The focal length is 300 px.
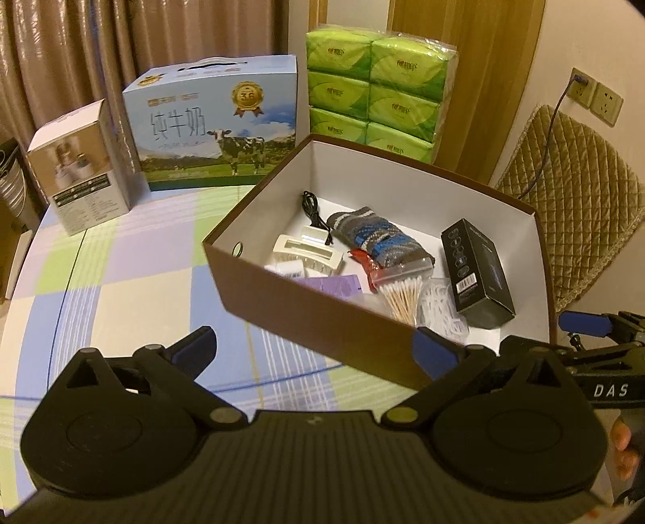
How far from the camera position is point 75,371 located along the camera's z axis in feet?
0.212

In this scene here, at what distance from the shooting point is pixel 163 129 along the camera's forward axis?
15.81 inches

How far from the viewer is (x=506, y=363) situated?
3.06 inches

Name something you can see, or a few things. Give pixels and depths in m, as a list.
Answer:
- checked tabletop (120, 290): 0.350 m
- box (322, 318): 0.252 m

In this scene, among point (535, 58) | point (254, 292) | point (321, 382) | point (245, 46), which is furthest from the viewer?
point (245, 46)

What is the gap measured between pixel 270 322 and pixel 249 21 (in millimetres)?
1268

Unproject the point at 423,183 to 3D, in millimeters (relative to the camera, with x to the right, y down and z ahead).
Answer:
(148, -100, 383)

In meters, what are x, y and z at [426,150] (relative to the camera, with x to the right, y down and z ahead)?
(0.199, -0.189, 0.486)

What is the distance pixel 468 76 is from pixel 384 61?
0.326 m

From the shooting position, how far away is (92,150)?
0.338 meters

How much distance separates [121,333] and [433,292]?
390mm

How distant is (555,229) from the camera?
1.984 ft

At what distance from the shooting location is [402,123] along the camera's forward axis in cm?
48.0

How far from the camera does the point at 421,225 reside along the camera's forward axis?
17.06 inches

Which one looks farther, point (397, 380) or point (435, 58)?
point (435, 58)

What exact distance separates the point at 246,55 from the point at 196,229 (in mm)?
1068

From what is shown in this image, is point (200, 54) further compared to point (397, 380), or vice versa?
point (200, 54)

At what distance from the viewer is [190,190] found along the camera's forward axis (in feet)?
1.618
